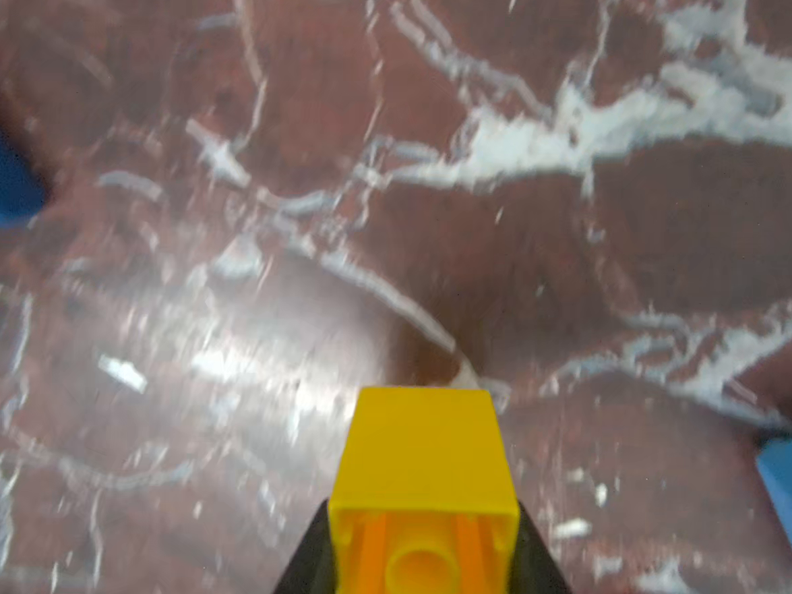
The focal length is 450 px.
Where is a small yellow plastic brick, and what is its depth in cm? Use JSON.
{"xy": [422, 498], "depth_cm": 8.0}
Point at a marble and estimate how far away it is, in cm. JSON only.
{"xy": [620, 144], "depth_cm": 11.6}
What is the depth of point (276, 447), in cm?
13.9
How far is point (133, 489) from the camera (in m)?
0.143
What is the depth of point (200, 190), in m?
0.121
